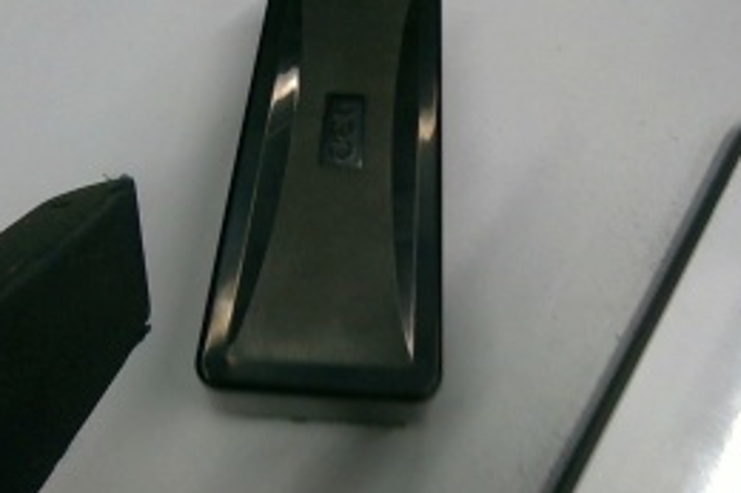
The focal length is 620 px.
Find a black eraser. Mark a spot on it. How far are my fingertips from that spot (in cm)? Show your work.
Where the fingertips would meet: at (443, 201), depth ≈ 11.4 cm
Black eraser: at (320, 326), depth ≈ 12.8 cm
Ahead = object depth - fingertip depth = 12.8 - 11.4 = 1.4 cm
Right of the fingertips ≈ -2.4 cm
Down from the fingertips ≈ 2.7 cm
Total distance = √(ahead² + right² + down²) = √(1.4² + (-2.4)² + 2.7²) = 3.9 cm
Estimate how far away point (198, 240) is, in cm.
16.5
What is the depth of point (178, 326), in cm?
15.3
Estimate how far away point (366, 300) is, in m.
0.131
